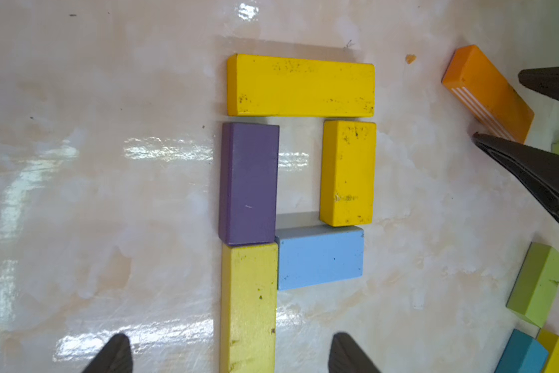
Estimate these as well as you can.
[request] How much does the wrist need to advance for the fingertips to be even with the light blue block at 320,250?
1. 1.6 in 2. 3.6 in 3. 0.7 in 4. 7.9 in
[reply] 2
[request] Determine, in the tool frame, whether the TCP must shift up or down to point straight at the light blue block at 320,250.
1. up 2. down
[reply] 2
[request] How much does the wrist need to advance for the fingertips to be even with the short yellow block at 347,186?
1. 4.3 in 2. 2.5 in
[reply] 1
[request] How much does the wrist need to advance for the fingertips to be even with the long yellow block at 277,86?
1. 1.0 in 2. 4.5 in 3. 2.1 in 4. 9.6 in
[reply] 2
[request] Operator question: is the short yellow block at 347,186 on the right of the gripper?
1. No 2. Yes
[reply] 2
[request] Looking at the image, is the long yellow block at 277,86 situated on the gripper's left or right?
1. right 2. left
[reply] 1
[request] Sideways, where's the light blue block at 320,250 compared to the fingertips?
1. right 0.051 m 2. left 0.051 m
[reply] 1
